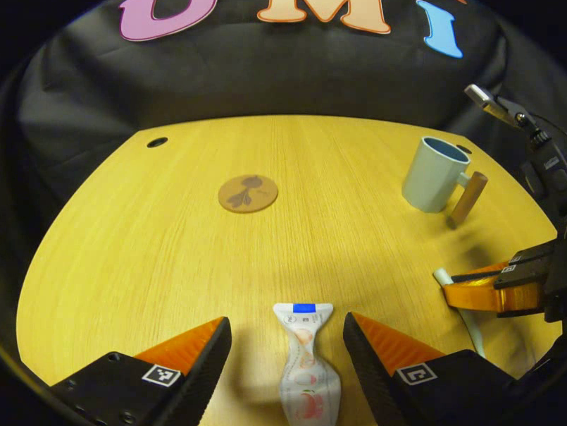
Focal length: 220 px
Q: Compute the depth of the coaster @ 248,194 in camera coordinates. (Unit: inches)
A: roughly 11.0 in
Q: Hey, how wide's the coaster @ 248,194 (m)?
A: roughly 0.077 m
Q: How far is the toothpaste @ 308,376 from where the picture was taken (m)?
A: roughly 0.121 m
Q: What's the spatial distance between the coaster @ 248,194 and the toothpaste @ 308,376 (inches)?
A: roughly 9.3 in
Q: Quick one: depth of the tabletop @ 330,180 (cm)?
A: roughly 30.9 cm
